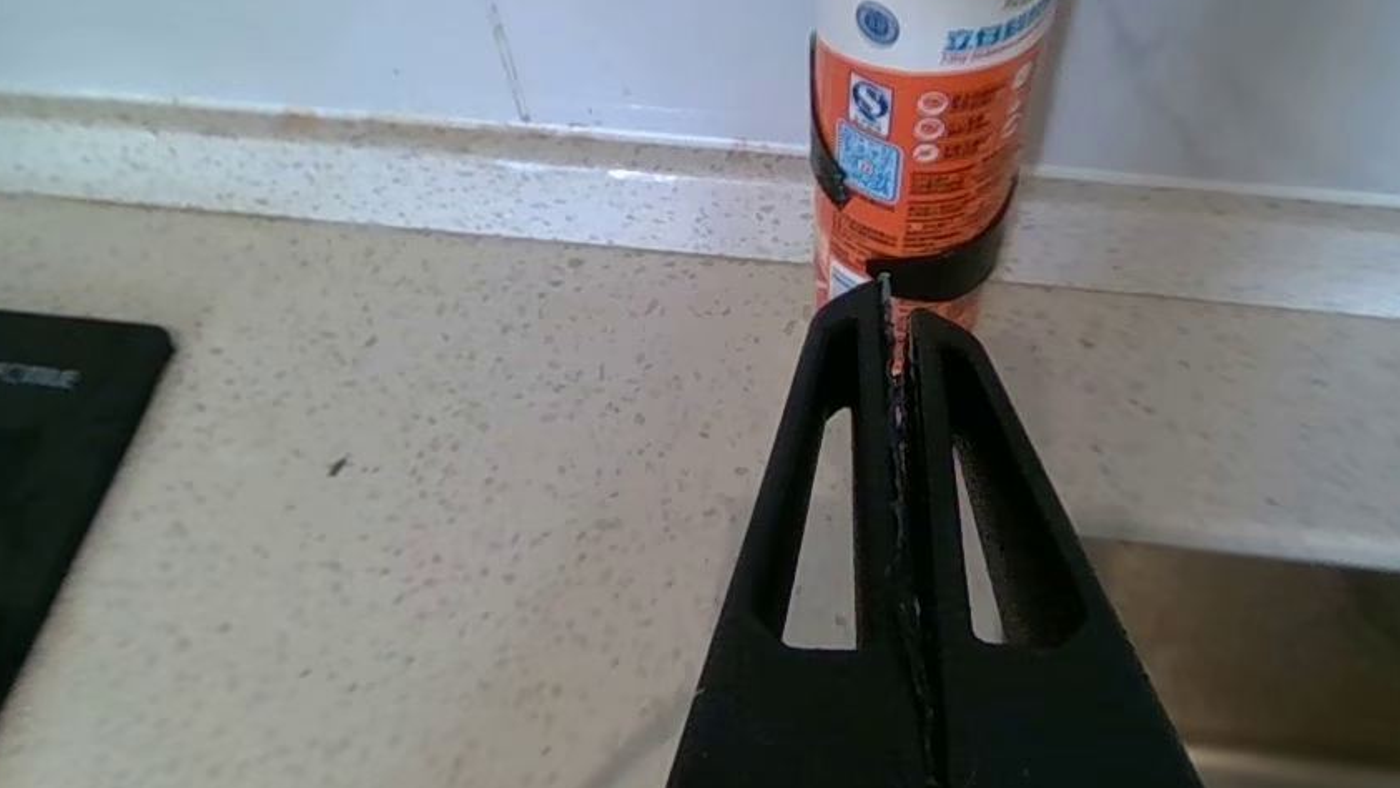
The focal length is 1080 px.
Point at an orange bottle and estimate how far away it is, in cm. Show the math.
Pixel: (936, 60)
Edge pixels: (812, 40), (1047, 45)
Apparent size = √((1047 − 812)² + (45 − 40)²) = 235 px
True size ≈ 5.1 cm
Depth = focal length × true size / apparent size = 1080 × 5.1 / 235 = 23.4 cm
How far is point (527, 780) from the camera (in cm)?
29.4
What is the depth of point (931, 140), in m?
0.246
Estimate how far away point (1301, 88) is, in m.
0.314
